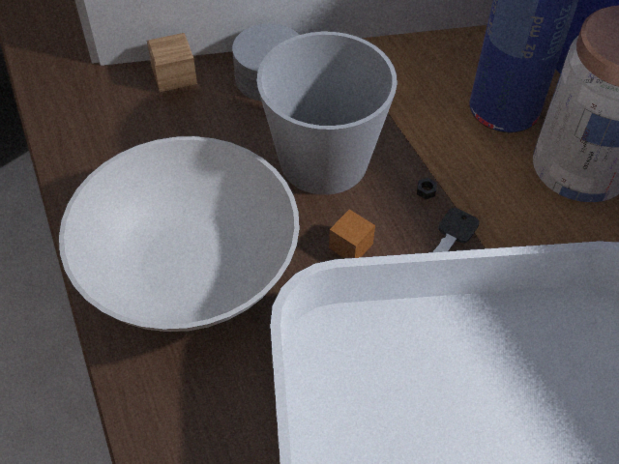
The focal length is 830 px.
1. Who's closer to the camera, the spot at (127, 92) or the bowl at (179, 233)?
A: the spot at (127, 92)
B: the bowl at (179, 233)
B
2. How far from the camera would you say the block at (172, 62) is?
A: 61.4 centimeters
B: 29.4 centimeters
A
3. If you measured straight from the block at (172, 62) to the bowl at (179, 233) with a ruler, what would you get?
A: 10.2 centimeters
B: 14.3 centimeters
B
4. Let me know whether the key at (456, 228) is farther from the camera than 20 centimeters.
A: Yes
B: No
A
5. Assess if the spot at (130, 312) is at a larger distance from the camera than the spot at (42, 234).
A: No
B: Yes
A
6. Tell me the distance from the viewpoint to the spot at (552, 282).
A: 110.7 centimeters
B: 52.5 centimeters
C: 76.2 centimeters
B
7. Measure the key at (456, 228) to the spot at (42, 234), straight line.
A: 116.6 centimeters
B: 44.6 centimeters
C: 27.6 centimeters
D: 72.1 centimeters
A
